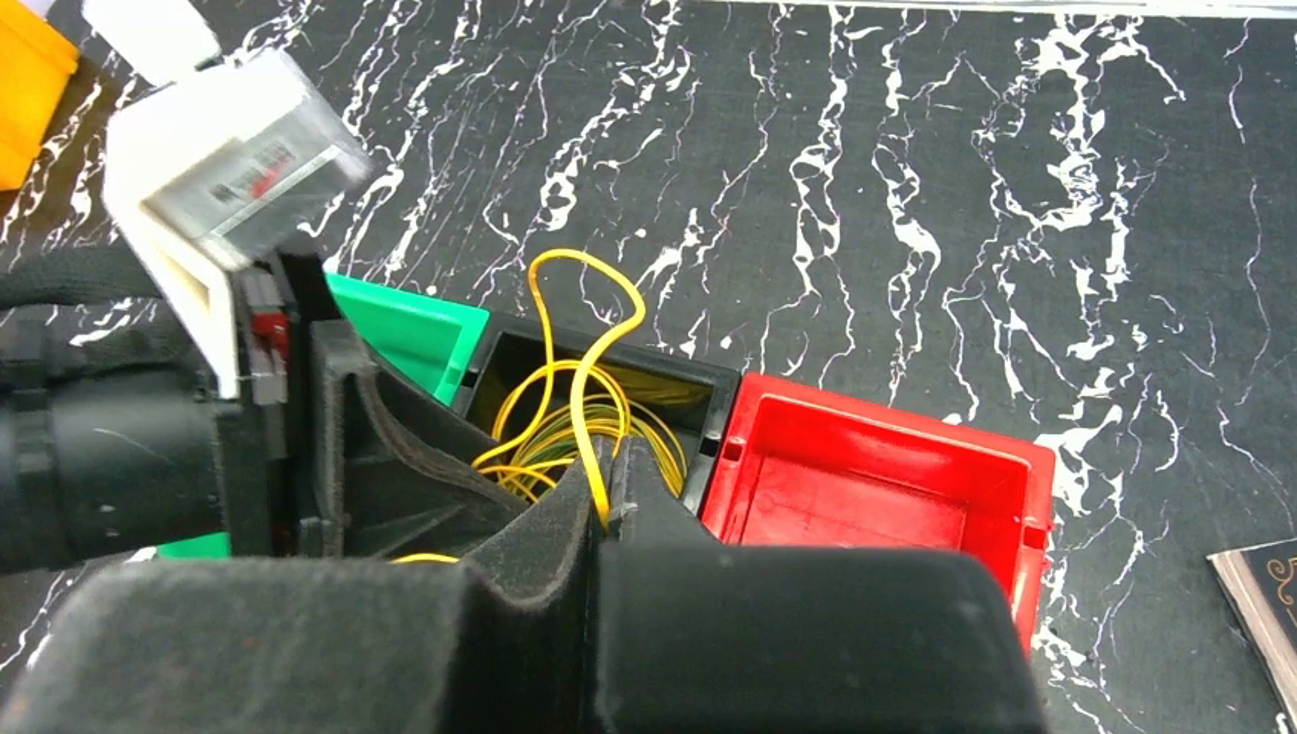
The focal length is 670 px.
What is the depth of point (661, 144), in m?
0.426
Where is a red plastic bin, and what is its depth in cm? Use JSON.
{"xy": [845, 473], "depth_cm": 32.5}
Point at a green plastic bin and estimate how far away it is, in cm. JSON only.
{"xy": [421, 329], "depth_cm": 33.7}
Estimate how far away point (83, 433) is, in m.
0.159
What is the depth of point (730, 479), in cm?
25.9
